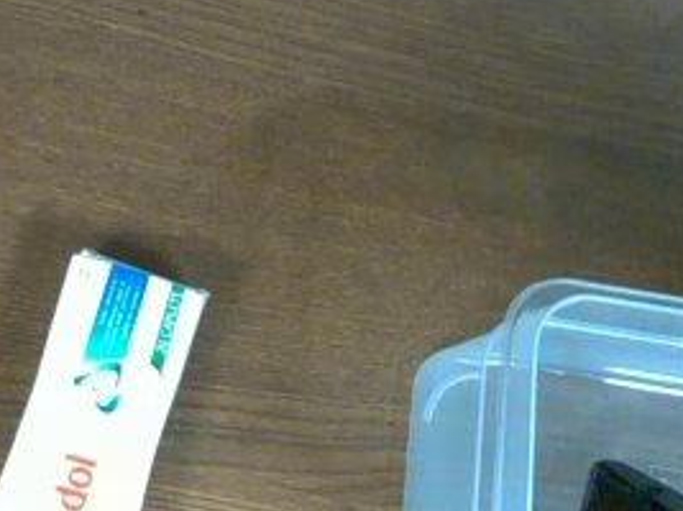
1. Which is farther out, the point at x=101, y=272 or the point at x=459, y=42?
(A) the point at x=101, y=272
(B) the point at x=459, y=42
B
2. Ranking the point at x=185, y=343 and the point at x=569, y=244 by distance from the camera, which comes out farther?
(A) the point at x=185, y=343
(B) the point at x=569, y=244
B
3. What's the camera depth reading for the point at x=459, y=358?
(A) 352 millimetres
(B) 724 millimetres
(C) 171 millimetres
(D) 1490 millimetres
A
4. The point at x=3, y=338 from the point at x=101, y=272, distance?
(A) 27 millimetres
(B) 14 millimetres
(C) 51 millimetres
C
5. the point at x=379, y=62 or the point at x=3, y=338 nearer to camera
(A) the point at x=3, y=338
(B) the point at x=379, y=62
A
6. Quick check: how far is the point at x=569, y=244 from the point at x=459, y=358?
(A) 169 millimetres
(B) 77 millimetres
B
